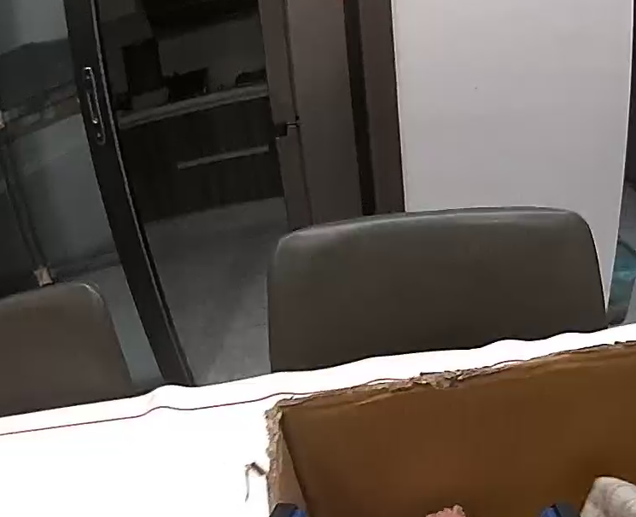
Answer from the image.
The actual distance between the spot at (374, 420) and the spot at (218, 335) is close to 72.6 inches.
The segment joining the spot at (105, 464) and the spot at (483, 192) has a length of 43.1 inches.
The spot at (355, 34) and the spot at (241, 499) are 42.6 inches apart.
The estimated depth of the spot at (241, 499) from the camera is 15.2 inches.
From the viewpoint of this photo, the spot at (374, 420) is 10.0 inches away.
